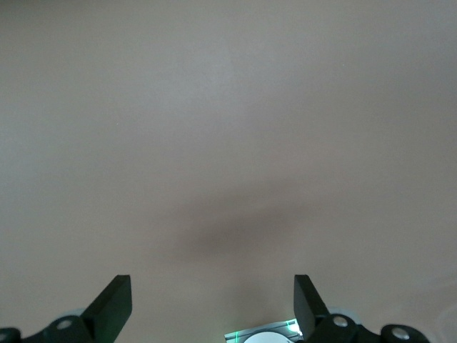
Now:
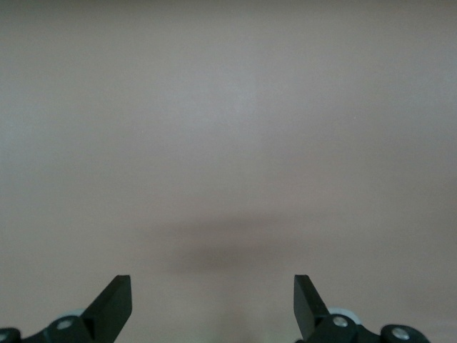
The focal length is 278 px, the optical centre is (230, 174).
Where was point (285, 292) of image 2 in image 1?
[298, 260]
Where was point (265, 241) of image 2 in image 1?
[269, 212]
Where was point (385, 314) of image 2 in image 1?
[405, 267]
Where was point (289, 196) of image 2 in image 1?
[288, 161]
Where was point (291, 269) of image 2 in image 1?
[300, 236]
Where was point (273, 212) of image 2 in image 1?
[273, 181]
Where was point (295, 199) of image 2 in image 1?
[294, 163]
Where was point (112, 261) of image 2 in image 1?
[117, 256]
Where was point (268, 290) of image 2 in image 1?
[280, 261]
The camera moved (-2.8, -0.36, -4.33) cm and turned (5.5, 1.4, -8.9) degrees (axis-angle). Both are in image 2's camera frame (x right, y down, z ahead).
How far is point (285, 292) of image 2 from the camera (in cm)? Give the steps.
Same point in image 1: (298, 260)
Lens distortion: small
With the camera's turn undone = (298, 260) rotated by (-5.5, -1.4, 8.9) degrees = (277, 299)
Parallax in x = 277 − 285 = -8 px, too small to triangulate
Depth ≈ 67.8 cm
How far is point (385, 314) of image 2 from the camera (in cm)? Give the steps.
Same point in image 1: (405, 267)
Lens distortion: small
With the camera's turn undone = (405, 267) rotated by (-5.5, -1.4, 8.9) degrees = (384, 323)
Parallax in y = 323 − 314 = 9 px, too small to triangulate
Depth ≈ 68.2 cm
